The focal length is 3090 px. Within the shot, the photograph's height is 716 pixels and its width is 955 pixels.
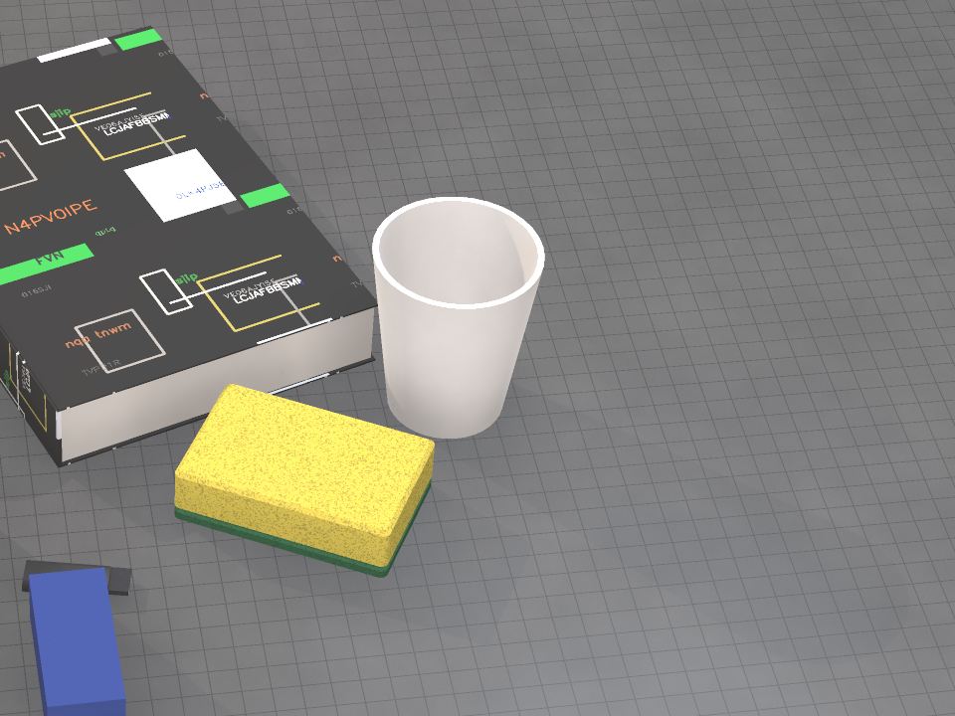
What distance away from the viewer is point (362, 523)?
1352 mm

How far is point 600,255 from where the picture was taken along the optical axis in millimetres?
1544

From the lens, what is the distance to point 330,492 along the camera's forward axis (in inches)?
53.72

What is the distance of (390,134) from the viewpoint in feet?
5.258

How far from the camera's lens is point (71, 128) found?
1.529 metres

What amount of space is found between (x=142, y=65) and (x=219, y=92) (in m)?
0.059

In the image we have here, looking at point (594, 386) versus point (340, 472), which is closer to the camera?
point (340, 472)

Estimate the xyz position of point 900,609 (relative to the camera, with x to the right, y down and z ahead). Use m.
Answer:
(0.189, 0.112, 1.378)

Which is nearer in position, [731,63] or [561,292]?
[561,292]

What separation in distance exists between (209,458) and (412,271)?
0.138 m

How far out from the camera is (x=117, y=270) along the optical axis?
145.3 centimetres

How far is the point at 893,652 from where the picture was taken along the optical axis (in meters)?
1.358

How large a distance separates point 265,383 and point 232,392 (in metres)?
0.040

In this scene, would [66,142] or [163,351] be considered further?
[66,142]

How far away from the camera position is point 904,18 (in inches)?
67.47

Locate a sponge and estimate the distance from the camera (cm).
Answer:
(304, 479), 136.9 cm

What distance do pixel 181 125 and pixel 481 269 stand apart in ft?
0.631

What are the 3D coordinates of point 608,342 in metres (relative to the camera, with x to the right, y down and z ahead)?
(0.063, -0.007, 1.496)
